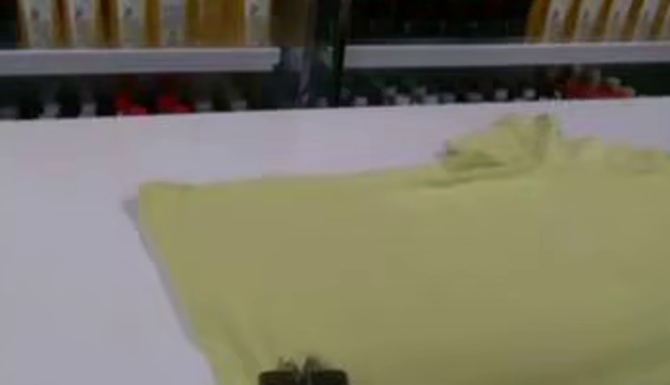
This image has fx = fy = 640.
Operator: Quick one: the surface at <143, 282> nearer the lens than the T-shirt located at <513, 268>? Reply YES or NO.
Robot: YES.
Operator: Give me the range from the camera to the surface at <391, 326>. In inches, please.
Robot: Around 13.7 inches.
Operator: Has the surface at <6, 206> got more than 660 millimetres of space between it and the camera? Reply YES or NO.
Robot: NO.
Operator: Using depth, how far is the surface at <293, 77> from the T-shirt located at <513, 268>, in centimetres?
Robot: Around 74.4 centimetres.
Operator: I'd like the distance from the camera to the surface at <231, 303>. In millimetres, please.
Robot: Around 350 millimetres.
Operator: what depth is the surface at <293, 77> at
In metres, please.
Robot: Around 1.098 metres.
